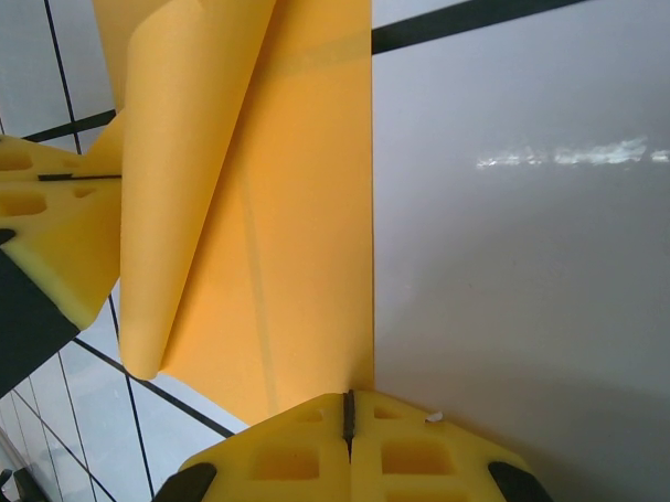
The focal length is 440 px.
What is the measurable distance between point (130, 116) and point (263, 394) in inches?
2.96

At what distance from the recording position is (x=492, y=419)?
72 mm

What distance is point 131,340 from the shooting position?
0.431 feet

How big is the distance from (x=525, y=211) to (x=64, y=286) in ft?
0.34

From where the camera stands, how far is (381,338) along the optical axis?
0.09 m

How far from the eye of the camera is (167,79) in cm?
7.6

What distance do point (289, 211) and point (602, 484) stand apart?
0.236ft

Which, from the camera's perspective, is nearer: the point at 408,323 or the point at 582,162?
the point at 582,162

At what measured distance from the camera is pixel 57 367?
10.51 inches

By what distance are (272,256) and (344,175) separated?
30mm

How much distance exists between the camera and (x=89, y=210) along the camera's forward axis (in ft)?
0.36

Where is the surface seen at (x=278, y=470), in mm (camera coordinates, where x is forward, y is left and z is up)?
(72, 9, -37)

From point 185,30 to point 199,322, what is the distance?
86 millimetres

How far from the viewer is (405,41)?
67 mm

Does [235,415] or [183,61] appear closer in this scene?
[183,61]

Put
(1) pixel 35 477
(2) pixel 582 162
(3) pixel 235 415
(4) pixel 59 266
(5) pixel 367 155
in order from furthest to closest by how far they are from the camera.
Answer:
(1) pixel 35 477
(3) pixel 235 415
(4) pixel 59 266
(5) pixel 367 155
(2) pixel 582 162

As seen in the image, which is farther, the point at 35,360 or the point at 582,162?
the point at 35,360

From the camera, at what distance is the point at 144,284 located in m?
0.11

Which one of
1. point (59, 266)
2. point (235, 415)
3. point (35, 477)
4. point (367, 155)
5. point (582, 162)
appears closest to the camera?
point (582, 162)

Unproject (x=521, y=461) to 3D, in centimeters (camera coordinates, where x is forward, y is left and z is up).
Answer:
(6.6, -2.9, -3.3)

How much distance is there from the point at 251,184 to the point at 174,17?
39 millimetres

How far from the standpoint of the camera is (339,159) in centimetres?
8.2

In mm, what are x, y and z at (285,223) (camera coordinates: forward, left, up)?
(96, 11, 6)
